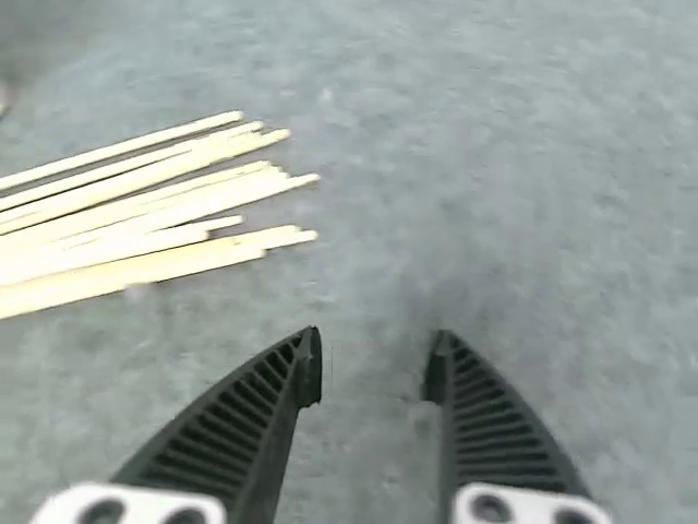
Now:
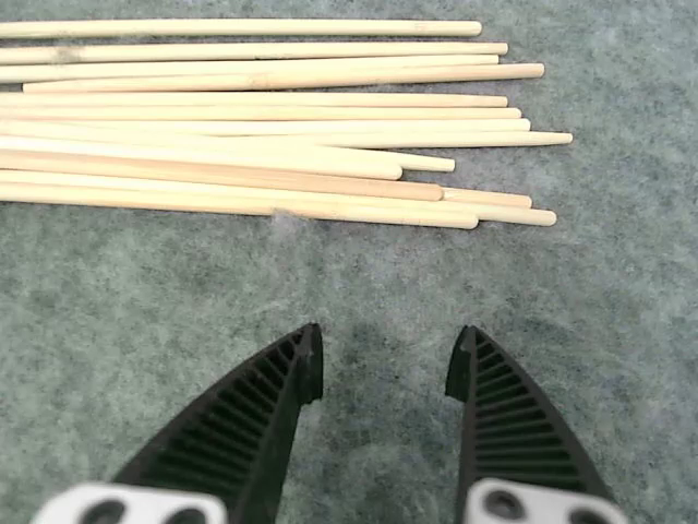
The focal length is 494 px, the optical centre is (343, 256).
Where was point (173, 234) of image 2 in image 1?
[64, 319]
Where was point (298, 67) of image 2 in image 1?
[118, 181]
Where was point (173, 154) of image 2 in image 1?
[47, 269]
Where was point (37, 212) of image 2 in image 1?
out of view
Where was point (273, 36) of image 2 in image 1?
[96, 162]
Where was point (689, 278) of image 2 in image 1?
[407, 245]
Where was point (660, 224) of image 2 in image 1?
[385, 216]
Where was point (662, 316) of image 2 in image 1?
[392, 274]
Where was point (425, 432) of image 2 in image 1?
hidden
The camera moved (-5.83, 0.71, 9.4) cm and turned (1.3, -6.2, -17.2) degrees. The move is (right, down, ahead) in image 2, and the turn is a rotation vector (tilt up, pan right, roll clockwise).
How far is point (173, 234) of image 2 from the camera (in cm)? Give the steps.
Match in image 1: (64, 319)
Lens distortion: small
Corrected for the turn = (64, 319) rotated by (-1.3, 6.2, 17.2) degrees = (122, 253)
Shift in x = 122 − 173 = -51 px
Pixels from centre = 122 − 343 = -221 px
Depth = (focal length × move right − pixels from centre × move ahead) / shift = (494 × (-5.83) − (-221) × 9.4) / (-51) = (-2880.02 − (-2077.4)) / (-51) = -802.62 / (-51) = 15.7 cm
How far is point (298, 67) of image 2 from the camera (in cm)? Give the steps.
Match in image 1: (118, 181)
Lens distortion: small
Corrected for the turn = (118, 181) rotated by (-1.3, 6.2, 17.2) degrees = (208, 142)
Shift in x = 208 − 298 = -90 px
Pixels from centre = 208 − 343 = -135 px
Depth = (focal length × move right − pixels from centre × move ahead) / shift = (494 × (-5.83) − (-135) × 9.4) / (-90) = (-2880.02 − (-1269)) / (-90) = -1611.02 / (-90) = 17.9 cm
